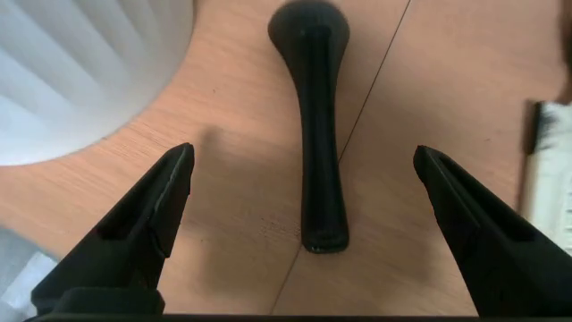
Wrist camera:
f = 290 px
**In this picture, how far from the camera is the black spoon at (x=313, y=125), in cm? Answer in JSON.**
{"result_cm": 15.2}

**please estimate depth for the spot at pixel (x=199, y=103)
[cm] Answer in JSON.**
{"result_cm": 16.9}

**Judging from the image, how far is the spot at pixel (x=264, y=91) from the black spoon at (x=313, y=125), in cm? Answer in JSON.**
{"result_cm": 3.7}

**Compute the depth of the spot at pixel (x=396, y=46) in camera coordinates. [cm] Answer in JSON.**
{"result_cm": 18.3}

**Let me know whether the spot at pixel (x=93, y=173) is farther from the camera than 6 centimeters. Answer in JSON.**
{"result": true}

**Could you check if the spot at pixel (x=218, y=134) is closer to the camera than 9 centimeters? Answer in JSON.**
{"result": false}

